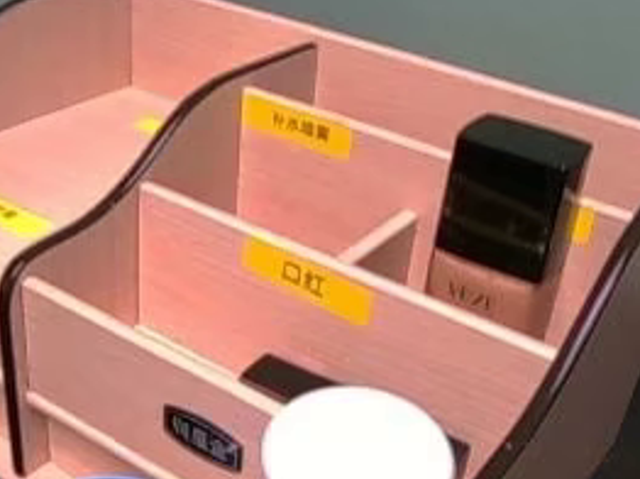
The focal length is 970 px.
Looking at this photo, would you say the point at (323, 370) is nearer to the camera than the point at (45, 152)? Yes
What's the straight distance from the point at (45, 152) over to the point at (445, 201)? ~19.2 cm
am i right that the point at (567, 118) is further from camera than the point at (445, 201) Yes
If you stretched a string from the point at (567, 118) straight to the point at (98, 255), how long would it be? ~18.0 cm
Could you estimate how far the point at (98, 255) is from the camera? ~34.2 cm
